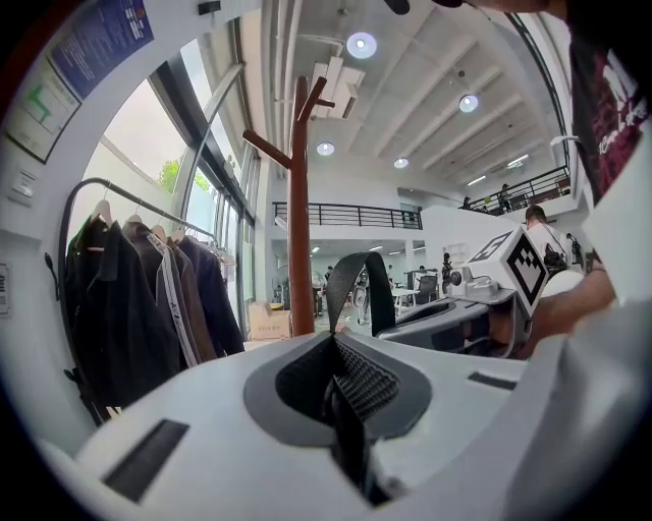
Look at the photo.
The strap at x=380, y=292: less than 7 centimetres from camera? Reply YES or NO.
NO
